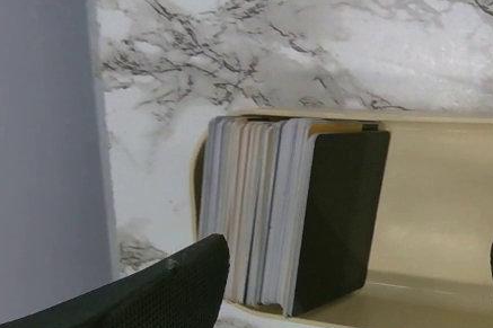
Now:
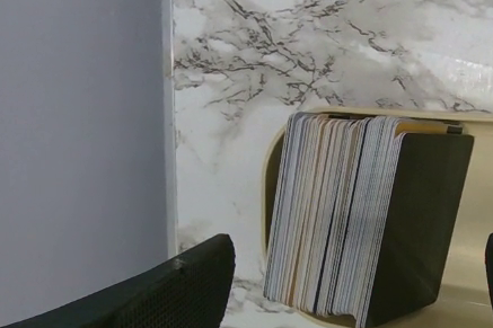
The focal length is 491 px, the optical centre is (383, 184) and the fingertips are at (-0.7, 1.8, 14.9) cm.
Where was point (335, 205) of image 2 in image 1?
[257, 203]
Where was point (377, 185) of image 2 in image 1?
[295, 183]
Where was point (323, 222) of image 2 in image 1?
[247, 218]
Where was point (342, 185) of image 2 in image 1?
[262, 184]
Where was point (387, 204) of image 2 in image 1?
[305, 200]
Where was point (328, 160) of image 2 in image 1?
[248, 161]
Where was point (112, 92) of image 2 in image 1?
[39, 95]
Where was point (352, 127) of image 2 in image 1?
[268, 130]
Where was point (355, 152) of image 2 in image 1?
[273, 153]
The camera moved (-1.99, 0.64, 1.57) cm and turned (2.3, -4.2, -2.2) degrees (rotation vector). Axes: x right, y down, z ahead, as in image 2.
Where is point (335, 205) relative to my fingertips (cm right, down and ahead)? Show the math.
Same point in image 1: (257, 203)
Lens distortion: small
With the camera's turn undone = (257, 203) rotated by (-2.3, 4.2, 2.2) degrees = (293, 218)
Disparity in x = 293 - 335 = -42 px
Pixels from centre = 293 - 383 = -90 px
Depth = (focal length * move right - pixels from centre * move ahead) / disparity = (491 * (-1.99) - (-90) * 1.57) / (-42) = (-977.09 - (-141.3)) / (-42) = -835.79 / (-42) = 19.9 cm
Right of the camera = (x - centre x) * depth / focal length = (335 - 383) * 19.9 / 491 = -1.9 cm
Down from the camera = (y - centre y) * depth / focal length = (205 - 184) * 19.9 / 491 = 0.9 cm
From the fingertips = (right, down, depth) - fingertips = (-1.9, 0.9, 19.9) - (-0.7, 1.8, 14.9) = (-1.2, -0.9, 5.0) cm
Between the fingers? no
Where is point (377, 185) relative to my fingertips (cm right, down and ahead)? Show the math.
Same point in image 1: (295, 183)
Lens distortion: small
With the camera's turn undone = (295, 183) rotated by (-2.3, 4.2, 2.2) degrees = (331, 200)
Disparity in x = 331 - 377 = -46 px
Pixels from centre = 331 - 383 = -52 px
Depth = (focal length * move right - pixels from centre * move ahead) / disparity = (491 * (-1.99) - (-52) * 1.57) / (-46) = (-977.09 - (-81.64)) / (-46) = -895.45 / (-46) = 19.5 cm
Right of the camera = (x - centre x) * depth / focal length = (377 - 383) * 19.5 / 491 = -0.2 cm
Down from the camera = (y - centre y) * depth / focal length = (185 - 184) * 19.5 / 491 = 0.0 cm
From the fingertips = (right, down, depth) - fingertips = (-0.2, 0.0, 19.5) - (-0.7, 1.8, 14.9) = (0.5, -1.8, 4.6) cm
Between the fingers? no
